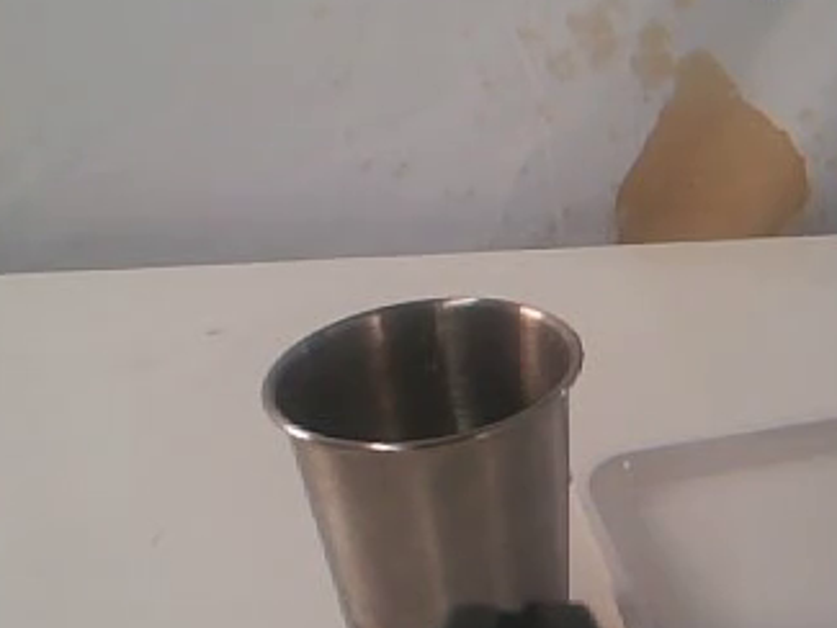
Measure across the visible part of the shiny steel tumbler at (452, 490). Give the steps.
Real size ~ 7.0 cm
Edges: (319, 537), (567, 450)
Size in pixels = sqrt((567 - 319)**2 + (537 - 450)**2) = 263 px
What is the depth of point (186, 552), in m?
0.47
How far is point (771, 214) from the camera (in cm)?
73.2
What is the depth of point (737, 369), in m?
0.56
